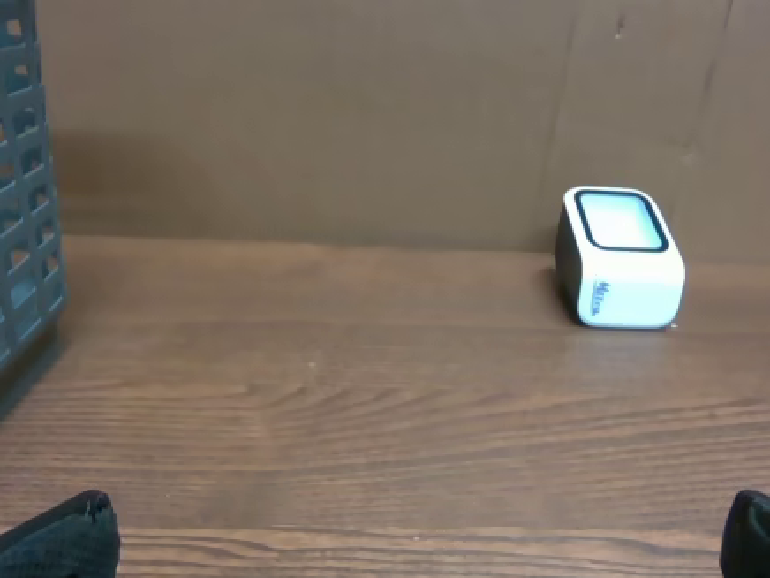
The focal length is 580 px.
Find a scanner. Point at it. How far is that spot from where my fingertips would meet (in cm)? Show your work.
Where the fingertips would meet: pixel (407, 523), depth ≈ 9.5 cm
Scanner: pixel (620, 260), depth ≈ 47.6 cm
Ahead = object depth − fingertip depth = 47.6 − 9.5 = 38.1 cm
Right of the fingertips ≈ 17.3 cm
Down from the fingertips ≈ -8.3 cm
Total distance = √(ahead² + right² + down²) = √(38.1² + 17.3² + (-8.3)²) = 42.7 cm
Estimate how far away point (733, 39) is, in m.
0.536
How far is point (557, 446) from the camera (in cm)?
36.1
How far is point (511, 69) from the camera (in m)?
0.549
